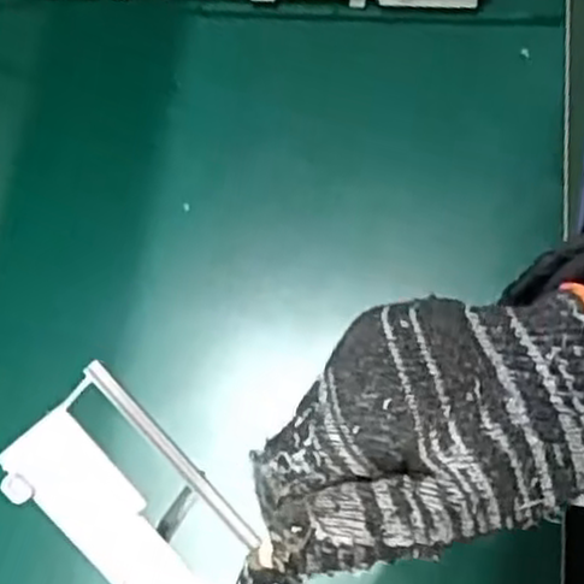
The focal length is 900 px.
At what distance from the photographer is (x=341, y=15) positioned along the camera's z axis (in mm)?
594

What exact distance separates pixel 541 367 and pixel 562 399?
0.011 metres

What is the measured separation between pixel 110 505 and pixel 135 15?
1.460 ft

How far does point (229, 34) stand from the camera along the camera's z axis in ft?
1.984

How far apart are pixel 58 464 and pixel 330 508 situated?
7.5cm

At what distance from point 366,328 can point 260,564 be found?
74mm

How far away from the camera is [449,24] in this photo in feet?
1.916

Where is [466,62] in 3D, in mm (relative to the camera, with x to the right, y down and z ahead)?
(115, -151, 584)

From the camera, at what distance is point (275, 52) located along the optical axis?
0.600 m

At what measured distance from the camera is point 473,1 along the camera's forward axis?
1.879 feet

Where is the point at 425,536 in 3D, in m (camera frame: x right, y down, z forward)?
(0.038, 0.068, 0.249)

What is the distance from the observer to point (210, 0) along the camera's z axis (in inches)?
23.76

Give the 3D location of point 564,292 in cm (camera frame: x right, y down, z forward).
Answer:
(8.7, 0.0, 28.2)

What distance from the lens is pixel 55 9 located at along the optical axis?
0.619 meters

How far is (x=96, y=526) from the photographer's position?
0.244 metres

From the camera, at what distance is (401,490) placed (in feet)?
0.810
